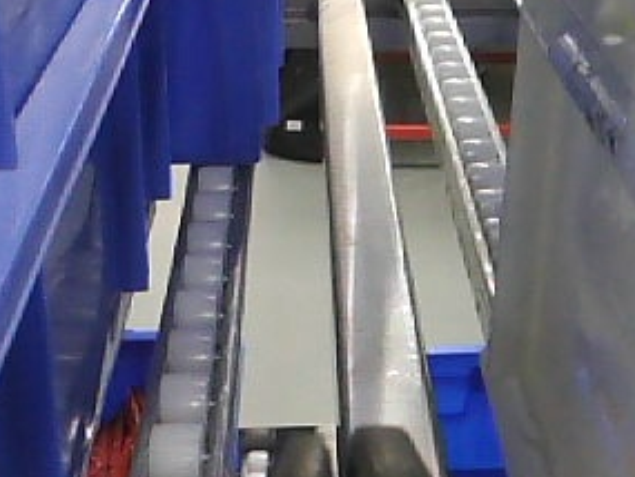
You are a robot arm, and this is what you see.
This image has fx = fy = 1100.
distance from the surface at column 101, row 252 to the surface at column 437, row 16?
about 60 cm
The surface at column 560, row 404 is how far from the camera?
about 39 cm
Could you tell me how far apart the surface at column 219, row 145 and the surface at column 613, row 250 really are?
about 41 cm
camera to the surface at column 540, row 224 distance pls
about 40 cm
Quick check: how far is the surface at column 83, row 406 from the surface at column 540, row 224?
about 19 cm
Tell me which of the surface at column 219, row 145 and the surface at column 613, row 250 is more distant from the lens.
the surface at column 219, row 145
